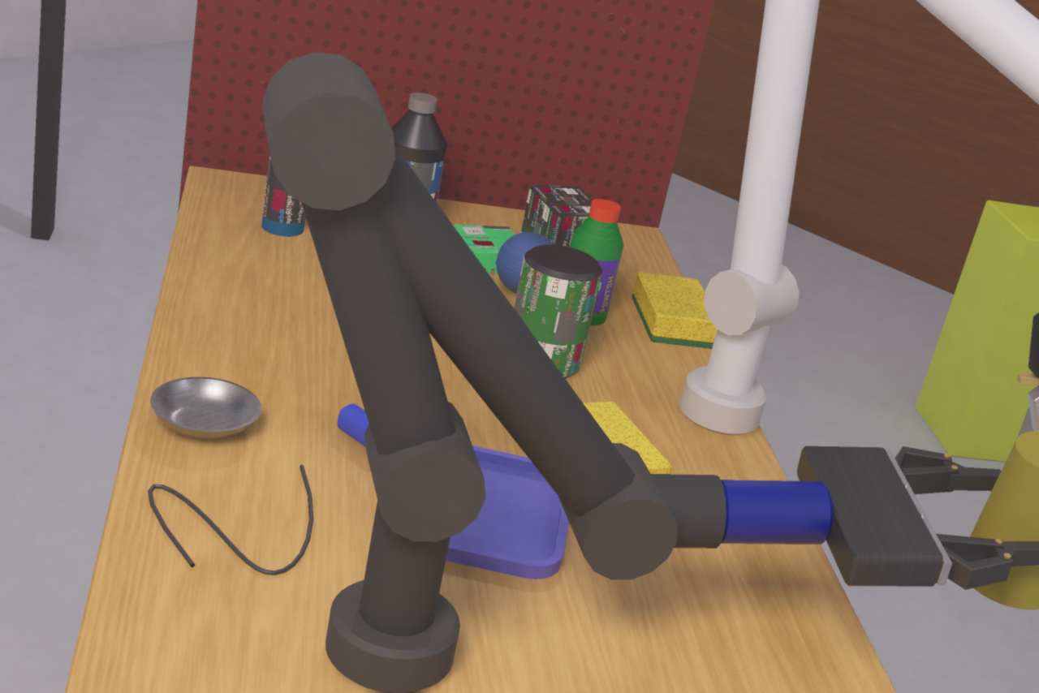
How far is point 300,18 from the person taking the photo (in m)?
1.683

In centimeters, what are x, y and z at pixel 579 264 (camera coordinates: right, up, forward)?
(5.6, 7.6, 136.8)

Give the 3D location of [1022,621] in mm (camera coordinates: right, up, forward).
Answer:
(970, -532, 2850)

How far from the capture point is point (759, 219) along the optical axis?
1.289 metres

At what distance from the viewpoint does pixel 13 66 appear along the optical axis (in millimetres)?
4631

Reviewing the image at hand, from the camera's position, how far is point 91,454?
276.9 cm

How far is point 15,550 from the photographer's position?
8.097 feet

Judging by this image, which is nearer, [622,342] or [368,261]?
[368,261]

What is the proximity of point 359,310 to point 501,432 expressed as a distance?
0.463 metres

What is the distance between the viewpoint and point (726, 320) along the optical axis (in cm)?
132.0

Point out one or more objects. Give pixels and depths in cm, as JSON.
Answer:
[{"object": "bowl", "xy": [205, 406], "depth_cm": 122.1}, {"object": "can", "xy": [558, 301], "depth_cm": 135.0}]

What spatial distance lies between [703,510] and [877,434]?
256.8 centimetres

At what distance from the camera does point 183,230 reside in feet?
5.050

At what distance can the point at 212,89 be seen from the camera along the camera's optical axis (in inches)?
67.30

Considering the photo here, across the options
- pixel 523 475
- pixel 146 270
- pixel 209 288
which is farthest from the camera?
pixel 146 270

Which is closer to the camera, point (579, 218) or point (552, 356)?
point (552, 356)

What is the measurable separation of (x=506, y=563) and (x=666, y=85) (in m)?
0.849

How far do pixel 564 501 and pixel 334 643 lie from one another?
0.176 meters
